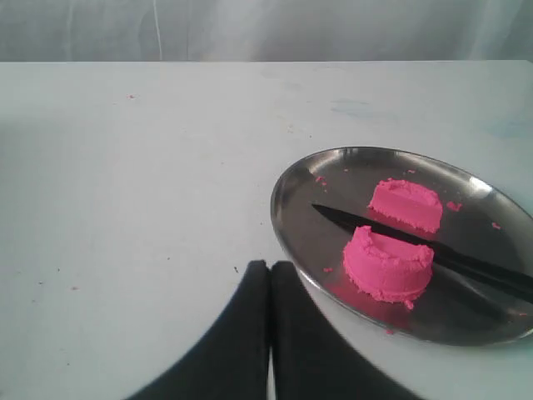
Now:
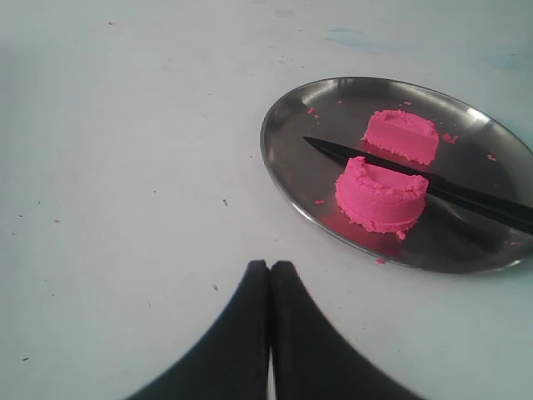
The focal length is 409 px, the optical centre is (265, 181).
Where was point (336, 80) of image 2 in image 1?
[341, 150]
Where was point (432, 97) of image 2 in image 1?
[435, 166]
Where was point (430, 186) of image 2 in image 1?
[436, 255]
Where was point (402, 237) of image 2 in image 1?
[410, 306]
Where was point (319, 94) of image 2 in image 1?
[326, 163]
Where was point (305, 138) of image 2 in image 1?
[313, 206]
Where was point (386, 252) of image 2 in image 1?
[395, 322]
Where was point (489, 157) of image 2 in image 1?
[493, 225]
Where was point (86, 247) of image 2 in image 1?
[101, 314]
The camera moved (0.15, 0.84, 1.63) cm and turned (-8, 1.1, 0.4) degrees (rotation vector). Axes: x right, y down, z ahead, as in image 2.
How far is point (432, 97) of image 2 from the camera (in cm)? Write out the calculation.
In image 1: (435, 166)
Lens distortion: small
Corrected for the turn = (435, 166) rotated by (8, -1.1, -0.4) degrees = (428, 107)
Parallax in y = 107 - 97 = 10 px
Pixels from centre = 107 - 181 = -74 px
Depth = (focal length * move down - pixels from centre * move ahead) / parallax = (409 * 0.84 - (-74) * 1.63) / 10 = (343.56 - (-120.62)) / 10 = 464.18 / 10 = 46.4 cm
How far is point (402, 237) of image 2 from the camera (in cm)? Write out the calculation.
In image 1: (410, 306)
Lens distortion: small
Corrected for the turn = (410, 306) rotated by (8, -1.1, -0.4) degrees = (397, 244)
Parallax in y = 244 - 237 = 7 px, too small to triangulate
Estimated depth: about 31.2 cm
